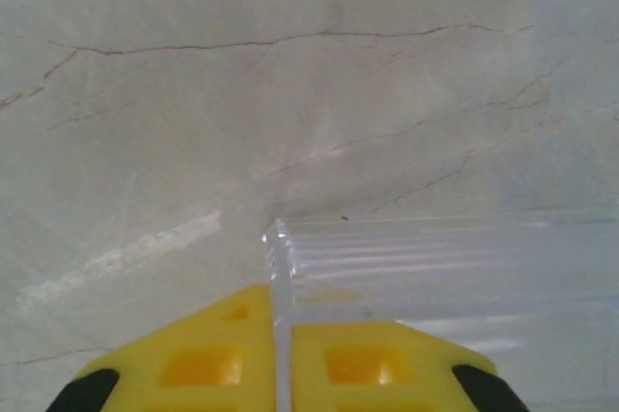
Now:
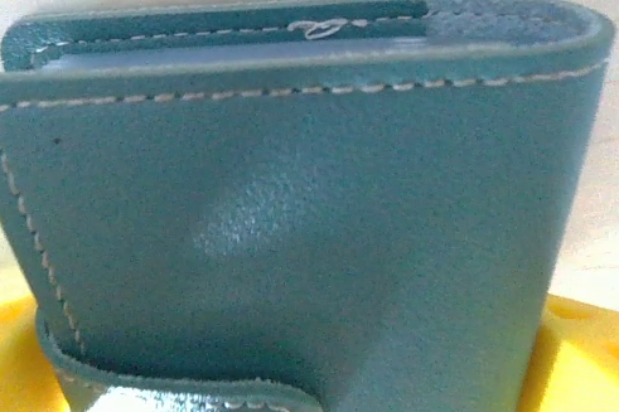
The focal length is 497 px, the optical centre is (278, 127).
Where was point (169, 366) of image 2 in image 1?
out of view
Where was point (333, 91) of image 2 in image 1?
out of view
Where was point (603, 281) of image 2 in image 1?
out of view
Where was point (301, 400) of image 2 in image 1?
out of view
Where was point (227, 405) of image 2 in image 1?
out of view
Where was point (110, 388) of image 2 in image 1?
out of view
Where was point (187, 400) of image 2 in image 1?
out of view
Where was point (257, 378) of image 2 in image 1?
out of view
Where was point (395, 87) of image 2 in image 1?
out of view
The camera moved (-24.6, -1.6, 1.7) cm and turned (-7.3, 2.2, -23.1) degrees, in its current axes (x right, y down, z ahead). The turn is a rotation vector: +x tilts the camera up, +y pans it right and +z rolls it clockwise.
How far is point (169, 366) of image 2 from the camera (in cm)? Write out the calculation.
Same point in image 1: out of view, so can't triangulate
Depth by eye ≈ 6.8 cm
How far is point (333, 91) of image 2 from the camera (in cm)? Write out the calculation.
Same point in image 1: out of view, so can't triangulate
Depth by eye ≈ 5.1 cm
